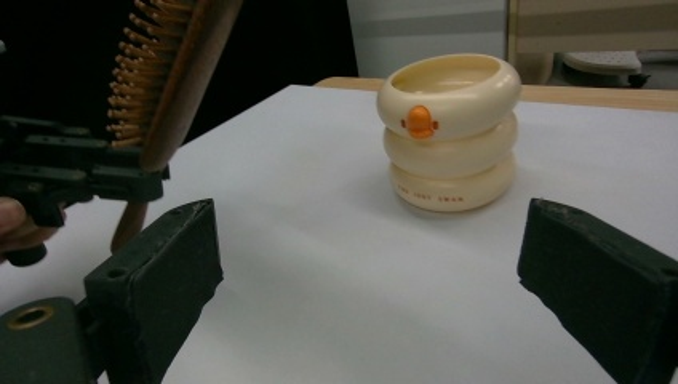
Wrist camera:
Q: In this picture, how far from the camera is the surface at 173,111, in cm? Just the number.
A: 17.8
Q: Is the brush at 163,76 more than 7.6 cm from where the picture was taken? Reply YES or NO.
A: YES.
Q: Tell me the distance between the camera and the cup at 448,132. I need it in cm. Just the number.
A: 22.9
